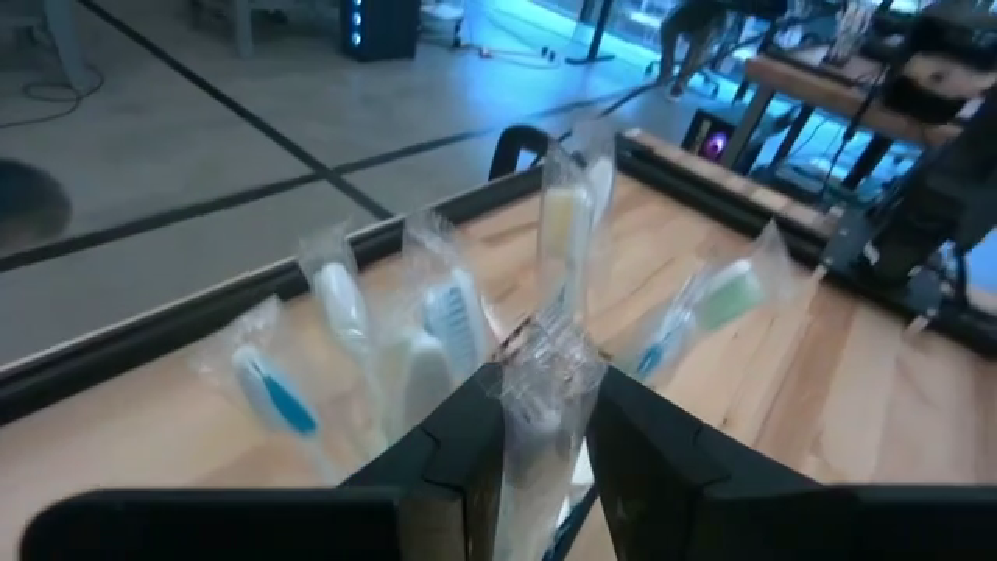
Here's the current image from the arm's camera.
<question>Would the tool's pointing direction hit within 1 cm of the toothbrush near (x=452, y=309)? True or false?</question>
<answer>False.</answer>
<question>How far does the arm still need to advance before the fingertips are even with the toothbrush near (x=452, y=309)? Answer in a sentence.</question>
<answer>Ignoring sideways offset, the toothbrush near (x=452, y=309) is ahead of the fingertips along the approach axis by 2.8 cm.</answer>
